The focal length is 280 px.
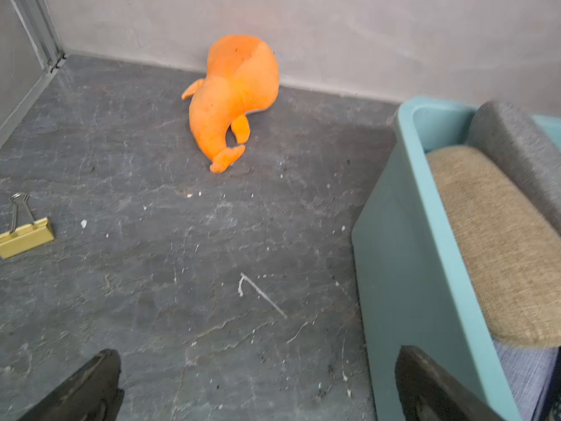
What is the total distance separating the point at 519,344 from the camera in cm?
17.4

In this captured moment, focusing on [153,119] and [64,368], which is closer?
[64,368]

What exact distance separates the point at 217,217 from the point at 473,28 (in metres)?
0.550

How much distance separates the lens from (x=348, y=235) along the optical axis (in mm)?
398

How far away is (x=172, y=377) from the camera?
269 millimetres

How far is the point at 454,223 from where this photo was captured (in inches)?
8.57

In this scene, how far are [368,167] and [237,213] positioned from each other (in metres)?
0.234

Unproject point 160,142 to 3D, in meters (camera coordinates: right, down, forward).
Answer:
(-0.188, -0.099, 0.427)

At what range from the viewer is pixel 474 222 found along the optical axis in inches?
8.30

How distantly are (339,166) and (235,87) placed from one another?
200 mm

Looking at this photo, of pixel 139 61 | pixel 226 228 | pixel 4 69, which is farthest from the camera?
pixel 139 61

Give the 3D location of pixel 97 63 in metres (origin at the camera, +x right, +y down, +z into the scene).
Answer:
(-0.342, -0.256, 0.500)

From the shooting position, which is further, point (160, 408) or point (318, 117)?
point (318, 117)

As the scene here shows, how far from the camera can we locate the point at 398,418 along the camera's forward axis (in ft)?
0.810

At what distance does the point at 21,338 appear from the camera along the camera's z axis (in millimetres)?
258

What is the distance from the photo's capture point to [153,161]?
1.326 ft

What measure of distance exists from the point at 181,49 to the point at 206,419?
1.866ft

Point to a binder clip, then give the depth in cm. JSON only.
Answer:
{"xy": [23, 240], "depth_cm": 29.5}
